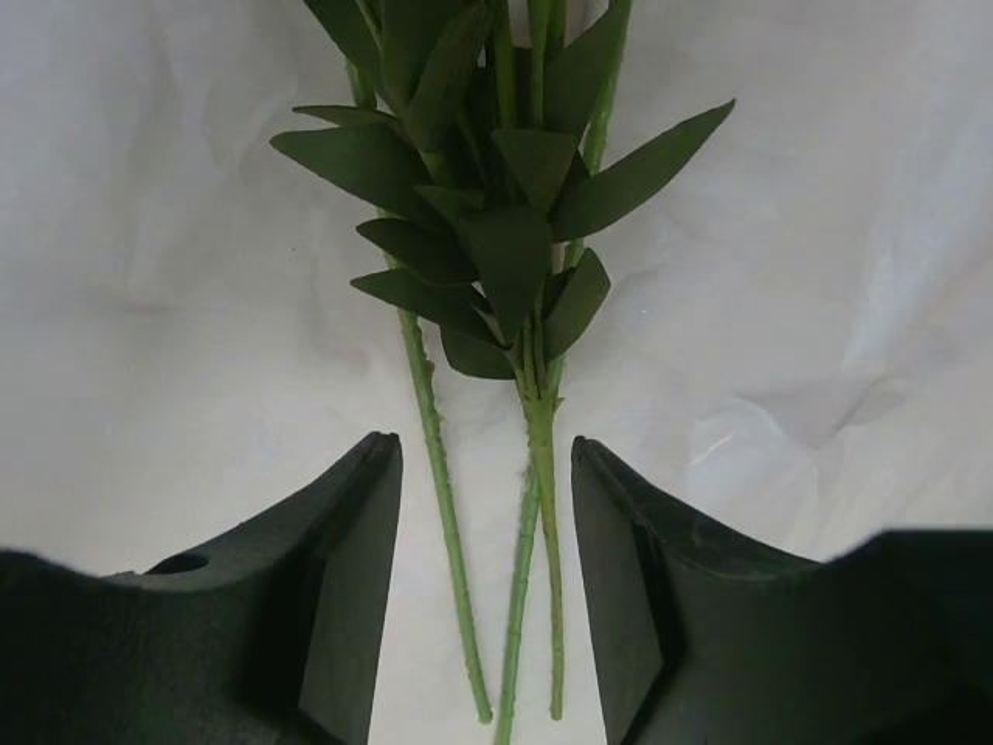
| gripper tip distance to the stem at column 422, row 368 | 3.1 cm |
